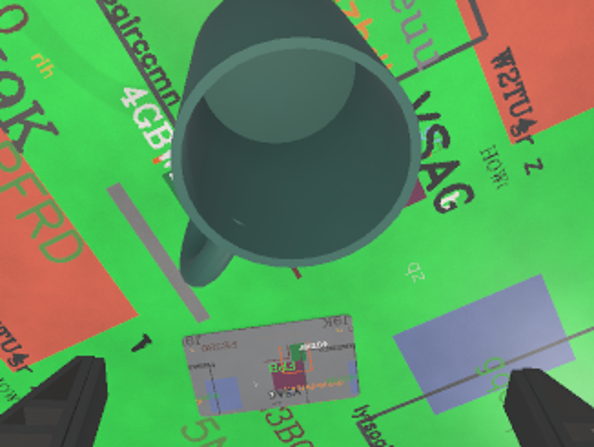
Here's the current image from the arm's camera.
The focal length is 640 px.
Euclidean distance pixel (436, 207) to the card near (274, 365): 4.6 in
3D dist the mug near (288, 135) to pixel (376, 208): 3.4 in
distance between pixel (368, 117) and pixel (40, 371): 8.6 in
range to pixel (436, 207): 11.9 in
measured distance pixel (307, 281) to pixel (576, 64): 6.1 in
